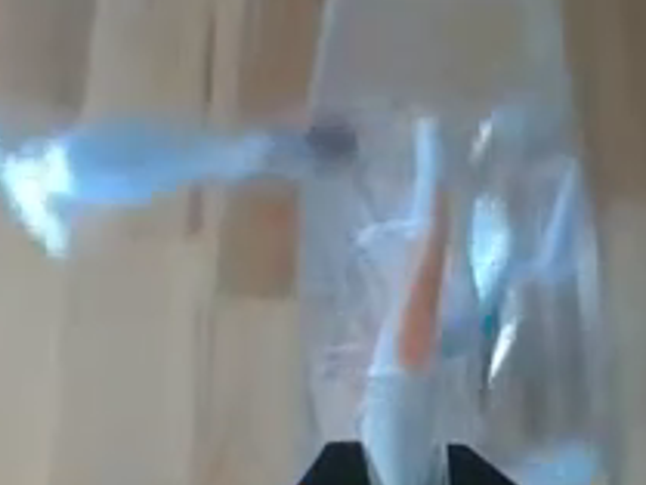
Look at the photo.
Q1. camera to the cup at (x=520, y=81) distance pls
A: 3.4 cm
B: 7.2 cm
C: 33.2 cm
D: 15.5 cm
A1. C

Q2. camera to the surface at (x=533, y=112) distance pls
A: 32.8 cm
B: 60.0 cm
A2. A

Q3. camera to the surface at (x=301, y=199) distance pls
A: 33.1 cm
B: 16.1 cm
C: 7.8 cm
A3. A

